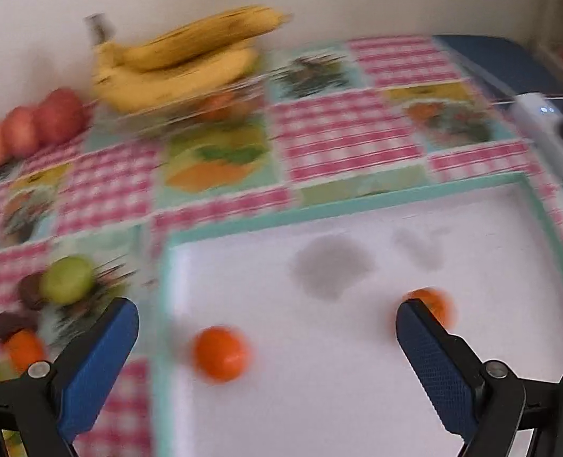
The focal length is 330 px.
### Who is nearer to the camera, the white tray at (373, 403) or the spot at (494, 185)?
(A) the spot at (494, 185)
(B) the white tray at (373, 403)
(B)

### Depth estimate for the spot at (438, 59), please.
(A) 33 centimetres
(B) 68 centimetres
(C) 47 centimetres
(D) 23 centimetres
(A)

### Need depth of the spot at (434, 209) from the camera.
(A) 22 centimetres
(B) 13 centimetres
(A)

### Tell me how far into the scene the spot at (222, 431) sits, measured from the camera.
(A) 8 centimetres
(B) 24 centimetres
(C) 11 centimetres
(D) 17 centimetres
(D)

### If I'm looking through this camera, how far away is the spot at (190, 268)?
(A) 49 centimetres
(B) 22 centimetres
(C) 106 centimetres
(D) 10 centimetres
(B)

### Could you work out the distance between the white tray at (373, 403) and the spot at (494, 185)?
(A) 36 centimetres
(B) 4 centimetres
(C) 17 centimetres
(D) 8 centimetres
(C)

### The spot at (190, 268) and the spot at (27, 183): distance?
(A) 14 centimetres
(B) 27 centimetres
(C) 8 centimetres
(B)

